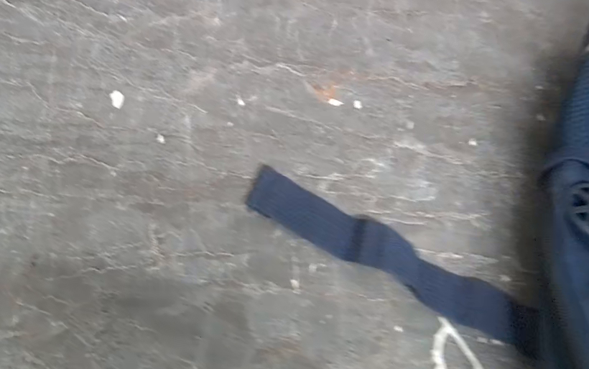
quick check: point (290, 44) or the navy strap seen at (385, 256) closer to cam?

The navy strap seen at (385, 256).

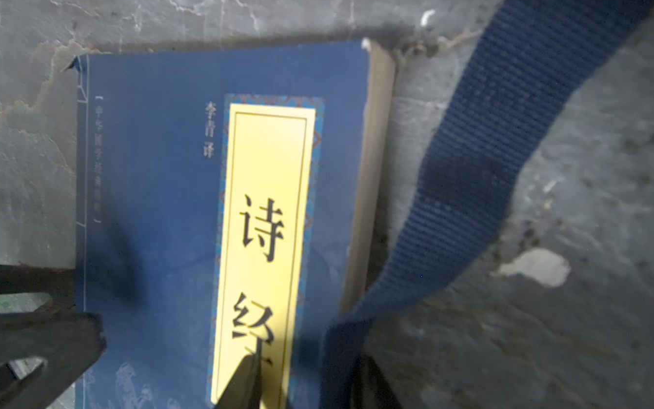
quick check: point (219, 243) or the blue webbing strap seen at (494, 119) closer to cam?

The blue webbing strap seen at (494, 119).

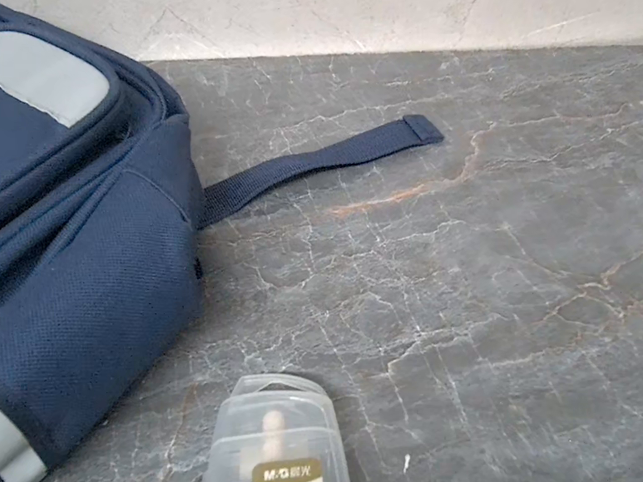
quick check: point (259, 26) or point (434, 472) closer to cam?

Point (434, 472).

